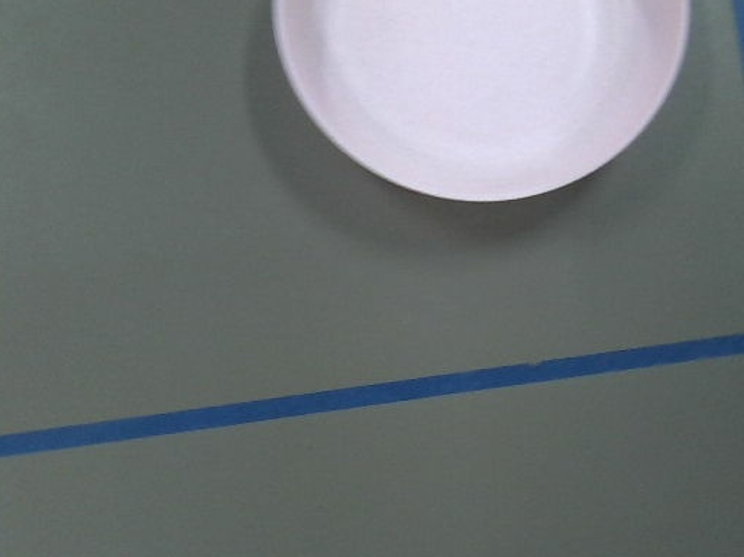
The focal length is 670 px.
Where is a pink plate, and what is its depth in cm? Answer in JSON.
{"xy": [475, 87], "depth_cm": 34.3}
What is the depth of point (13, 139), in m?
0.332
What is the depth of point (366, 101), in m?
0.336
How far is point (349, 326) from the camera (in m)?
0.331
